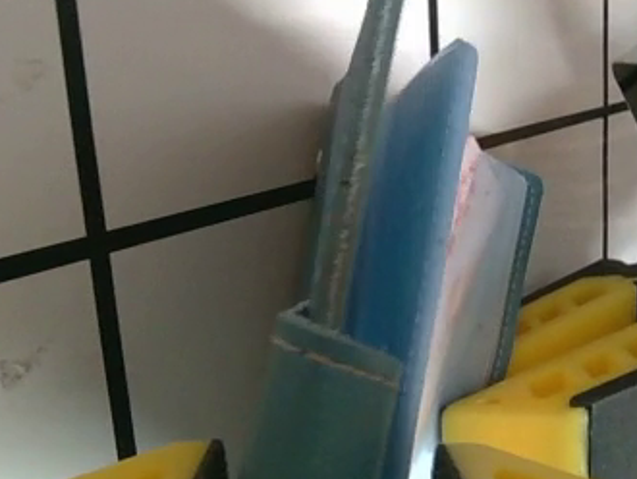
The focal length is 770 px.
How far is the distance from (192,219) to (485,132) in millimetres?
102

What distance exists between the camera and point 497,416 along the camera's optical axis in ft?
0.601

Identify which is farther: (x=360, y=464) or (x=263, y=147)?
(x=263, y=147)

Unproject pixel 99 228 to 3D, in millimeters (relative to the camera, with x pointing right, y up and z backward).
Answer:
(-38, 2, -132)

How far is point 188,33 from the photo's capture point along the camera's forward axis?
140mm

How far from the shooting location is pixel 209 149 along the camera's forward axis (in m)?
0.147

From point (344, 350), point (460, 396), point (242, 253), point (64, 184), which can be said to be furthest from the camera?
point (460, 396)

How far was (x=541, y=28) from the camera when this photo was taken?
230 mm

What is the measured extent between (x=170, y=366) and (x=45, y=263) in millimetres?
34

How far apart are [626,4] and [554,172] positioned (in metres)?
0.076

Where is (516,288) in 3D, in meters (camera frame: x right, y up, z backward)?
(0.052, -0.013, -0.203)

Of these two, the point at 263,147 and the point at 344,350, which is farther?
the point at 263,147

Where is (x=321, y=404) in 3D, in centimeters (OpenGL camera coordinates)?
(0.0, -1.8, -8.5)

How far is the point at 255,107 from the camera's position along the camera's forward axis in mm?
153

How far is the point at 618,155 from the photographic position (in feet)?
0.918

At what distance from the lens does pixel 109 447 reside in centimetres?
14.0

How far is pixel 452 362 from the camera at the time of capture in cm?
19.3

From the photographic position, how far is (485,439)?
0.614 feet

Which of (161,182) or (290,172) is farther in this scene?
(290,172)

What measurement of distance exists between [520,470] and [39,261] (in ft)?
0.270

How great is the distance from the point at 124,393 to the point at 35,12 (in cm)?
6.8

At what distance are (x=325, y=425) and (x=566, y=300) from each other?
150mm

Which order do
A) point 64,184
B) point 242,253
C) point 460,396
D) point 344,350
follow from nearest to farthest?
point 344,350 < point 64,184 < point 242,253 < point 460,396
